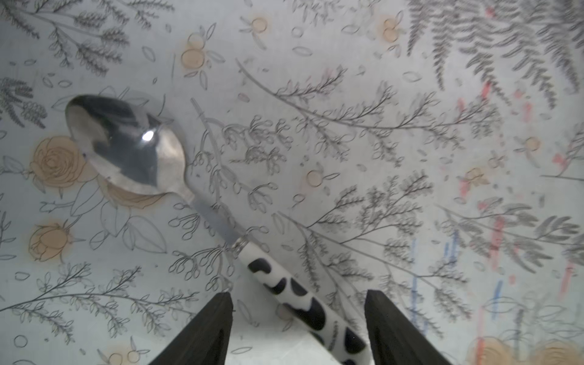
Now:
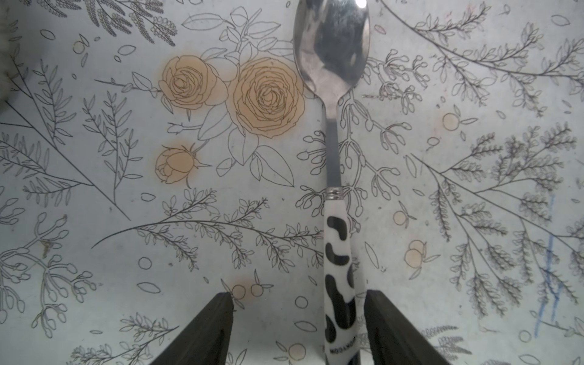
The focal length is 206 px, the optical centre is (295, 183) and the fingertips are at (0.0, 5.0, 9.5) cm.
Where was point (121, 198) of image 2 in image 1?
out of view
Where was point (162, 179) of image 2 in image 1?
[36, 258]
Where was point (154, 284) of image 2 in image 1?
[31, 361]
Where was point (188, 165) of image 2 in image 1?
[61, 241]
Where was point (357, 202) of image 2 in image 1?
[228, 262]
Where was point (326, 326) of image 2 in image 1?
out of view
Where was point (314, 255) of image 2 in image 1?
[188, 317]
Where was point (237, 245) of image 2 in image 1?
[112, 314]
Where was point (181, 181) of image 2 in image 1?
[55, 258]
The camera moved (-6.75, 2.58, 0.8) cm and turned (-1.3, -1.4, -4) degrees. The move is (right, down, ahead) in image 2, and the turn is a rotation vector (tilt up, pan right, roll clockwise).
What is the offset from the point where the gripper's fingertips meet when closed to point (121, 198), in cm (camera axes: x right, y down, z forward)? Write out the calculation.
In image 1: out of view, so can't triangulate
Estimated depth ≈ 10.1 cm
Right of the camera = (x − centre x) × depth ÷ focal length = (121 − 295) × 10.1 ÷ 206 = -8.5 cm
Down from the camera = (y − centre y) × depth ÷ focal length = (198 − 183) × 10.1 ÷ 206 = 0.7 cm
Offset = (right, down, depth) − fingertips = (-8.5, 0.7, 10.1) − (0.0, 5.0, 9.5) = (-8.5, -4.3, 0.6) cm
Between the fingers? no
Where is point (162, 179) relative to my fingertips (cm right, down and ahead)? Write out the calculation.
In image 1: (36, 258)
Lens distortion: small
With the camera's turn undone = (36, 258) rotated by (1.3, 1.4, 4) degrees = (46, 233)
Disparity in x = 46 − 162 = -116 px
Pixels from centre = 46 − 295 = -249 px
Depth = (focal length × move right − pixels from centre × move ahead) ÷ disparity = (206 × (-6.75) − (-249) × 0.8) ÷ (-116) = (-1390.5 − (-199.2)) ÷ (-116) = -1191.3 ÷ (-116) = 10.3 cm
Right of the camera = (x − centre x) × depth ÷ focal length = (162 − 295) × 10.3 ÷ 206 = -6.7 cm
Down from the camera = (y − centre y) × depth ÷ focal length = (179 − 183) × 10.3 ÷ 206 = -0.2 cm
Offset = (right, down, depth) − fingertips = (-6.7, -0.2, 10.3) − (0.0, 5.0, 9.5) = (-6.7, -5.2, 0.8) cm
Between the fingers? no
